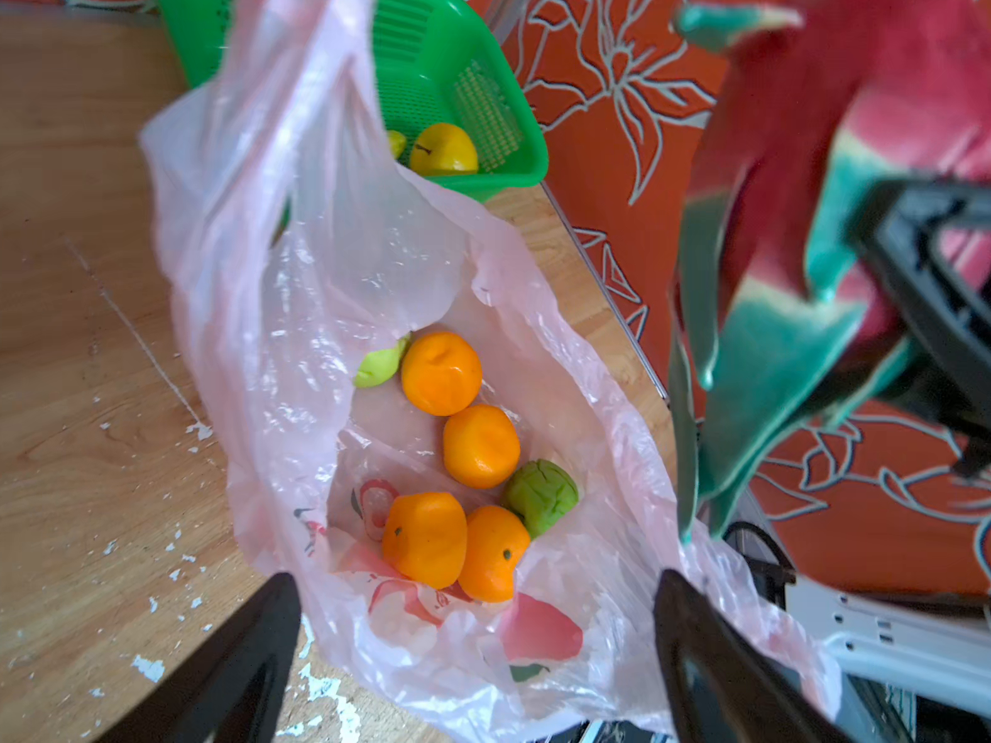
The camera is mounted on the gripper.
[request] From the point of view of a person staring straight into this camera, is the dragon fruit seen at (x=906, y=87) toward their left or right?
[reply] left
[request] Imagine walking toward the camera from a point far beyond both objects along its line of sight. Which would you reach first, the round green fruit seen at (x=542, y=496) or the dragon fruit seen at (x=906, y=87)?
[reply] the round green fruit
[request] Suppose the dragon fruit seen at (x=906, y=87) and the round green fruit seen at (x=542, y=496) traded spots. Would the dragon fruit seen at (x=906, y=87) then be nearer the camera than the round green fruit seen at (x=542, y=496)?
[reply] no
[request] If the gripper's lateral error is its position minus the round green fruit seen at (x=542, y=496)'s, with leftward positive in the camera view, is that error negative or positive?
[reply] positive
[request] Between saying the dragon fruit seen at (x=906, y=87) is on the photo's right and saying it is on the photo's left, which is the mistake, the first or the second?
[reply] the second
